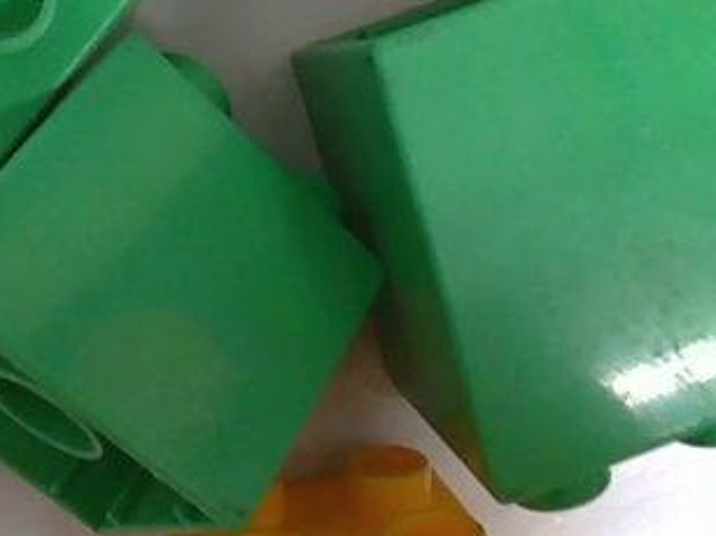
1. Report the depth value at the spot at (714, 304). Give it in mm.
76 mm
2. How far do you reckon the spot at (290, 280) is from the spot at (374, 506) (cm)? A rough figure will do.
3 cm
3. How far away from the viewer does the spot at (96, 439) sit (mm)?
79 mm
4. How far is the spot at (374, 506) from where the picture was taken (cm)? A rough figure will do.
10 cm
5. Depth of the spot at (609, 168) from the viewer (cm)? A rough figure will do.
7 cm
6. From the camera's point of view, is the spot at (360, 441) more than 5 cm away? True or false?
true
